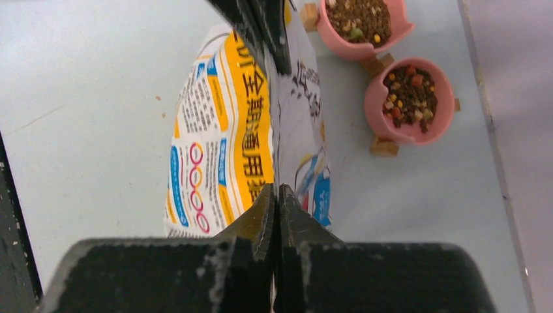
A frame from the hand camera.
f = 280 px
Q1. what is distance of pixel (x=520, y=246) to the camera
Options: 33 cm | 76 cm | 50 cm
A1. 50 cm

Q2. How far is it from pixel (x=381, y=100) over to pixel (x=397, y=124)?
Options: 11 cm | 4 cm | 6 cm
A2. 6 cm

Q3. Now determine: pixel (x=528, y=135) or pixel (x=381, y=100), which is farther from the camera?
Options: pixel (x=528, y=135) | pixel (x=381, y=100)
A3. pixel (x=528, y=135)

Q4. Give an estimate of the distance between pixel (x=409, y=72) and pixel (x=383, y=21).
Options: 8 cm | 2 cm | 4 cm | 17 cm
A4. 8 cm

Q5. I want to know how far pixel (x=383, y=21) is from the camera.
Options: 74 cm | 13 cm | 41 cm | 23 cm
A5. 41 cm

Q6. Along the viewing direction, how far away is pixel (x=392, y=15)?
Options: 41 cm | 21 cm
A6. 41 cm

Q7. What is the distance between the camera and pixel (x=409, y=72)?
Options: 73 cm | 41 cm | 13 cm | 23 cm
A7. 41 cm

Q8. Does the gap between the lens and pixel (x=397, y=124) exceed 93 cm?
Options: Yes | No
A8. No

